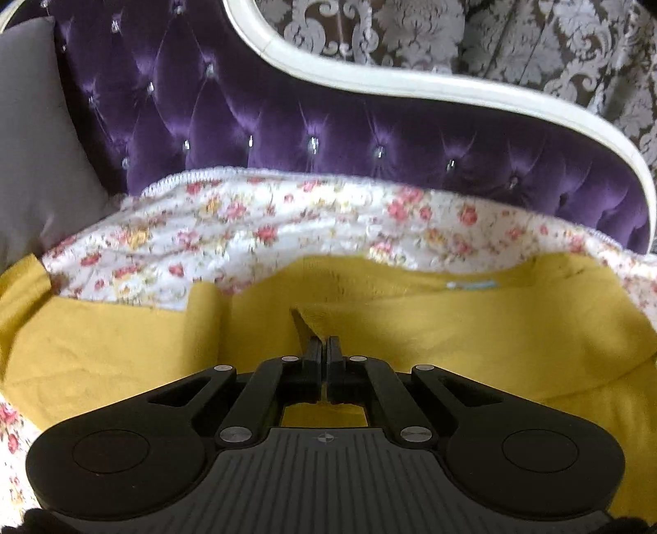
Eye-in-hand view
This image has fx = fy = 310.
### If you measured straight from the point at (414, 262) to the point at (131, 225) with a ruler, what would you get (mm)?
My estimate is 298 millimeters.

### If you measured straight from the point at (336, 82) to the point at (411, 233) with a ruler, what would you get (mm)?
My estimate is 240 millimeters.

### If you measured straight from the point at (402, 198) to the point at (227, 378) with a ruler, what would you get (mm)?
My estimate is 290 millimeters.

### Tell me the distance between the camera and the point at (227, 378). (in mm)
The depth is 85 millimeters.

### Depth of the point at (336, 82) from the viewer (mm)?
Its depth is about 359 millimeters.

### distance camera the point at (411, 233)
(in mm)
About 296 millimeters.

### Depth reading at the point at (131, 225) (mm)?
I'd say 289 millimeters.

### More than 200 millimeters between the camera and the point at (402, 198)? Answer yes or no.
yes

